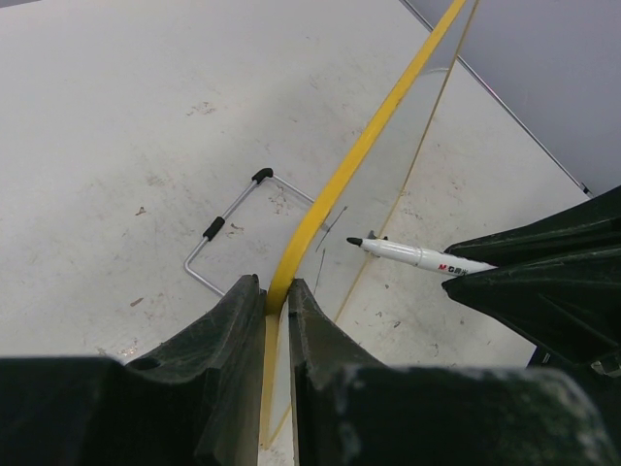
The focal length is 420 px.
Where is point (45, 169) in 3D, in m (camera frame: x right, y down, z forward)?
(-0.253, -0.061, 0.385)

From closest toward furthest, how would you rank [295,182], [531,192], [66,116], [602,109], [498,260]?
1. [498,260]
2. [66,116]
3. [295,182]
4. [531,192]
5. [602,109]

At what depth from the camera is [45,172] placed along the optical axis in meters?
0.384

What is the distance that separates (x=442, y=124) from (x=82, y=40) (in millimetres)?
521

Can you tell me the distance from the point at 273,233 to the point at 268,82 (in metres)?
0.226

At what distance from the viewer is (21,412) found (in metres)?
0.030

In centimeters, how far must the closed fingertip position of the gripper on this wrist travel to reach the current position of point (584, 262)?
13.6

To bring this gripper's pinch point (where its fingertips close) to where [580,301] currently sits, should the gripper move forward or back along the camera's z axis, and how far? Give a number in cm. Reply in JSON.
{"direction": "forward", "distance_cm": 4.5}

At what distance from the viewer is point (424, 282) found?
52.0 centimetres

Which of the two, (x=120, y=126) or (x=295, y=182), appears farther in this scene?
(x=295, y=182)

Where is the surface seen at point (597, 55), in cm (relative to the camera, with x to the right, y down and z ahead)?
(47.5, -29.4, 71.9)

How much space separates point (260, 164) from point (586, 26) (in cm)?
61.1

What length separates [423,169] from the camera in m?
0.613

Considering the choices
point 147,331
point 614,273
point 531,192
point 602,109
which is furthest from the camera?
point 602,109

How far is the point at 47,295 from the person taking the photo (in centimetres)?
34.0

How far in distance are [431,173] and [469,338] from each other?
238mm

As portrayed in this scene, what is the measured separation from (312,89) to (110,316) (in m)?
0.402

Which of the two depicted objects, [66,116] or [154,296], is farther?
[66,116]

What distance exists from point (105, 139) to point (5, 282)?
6.74 inches

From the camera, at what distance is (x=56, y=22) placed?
46.3 centimetres

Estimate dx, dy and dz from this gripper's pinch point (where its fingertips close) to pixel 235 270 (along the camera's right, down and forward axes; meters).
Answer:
(-0.064, 0.019, 0.273)

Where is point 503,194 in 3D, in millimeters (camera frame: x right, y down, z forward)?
(298, -59, 667)

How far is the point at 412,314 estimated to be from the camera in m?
0.492

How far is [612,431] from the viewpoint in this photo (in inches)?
21.08

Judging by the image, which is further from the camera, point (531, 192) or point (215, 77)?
point (531, 192)

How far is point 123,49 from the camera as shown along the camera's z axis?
0.486 m

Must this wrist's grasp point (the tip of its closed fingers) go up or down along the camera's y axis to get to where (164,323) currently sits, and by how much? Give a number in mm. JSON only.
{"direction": "down", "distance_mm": 63}
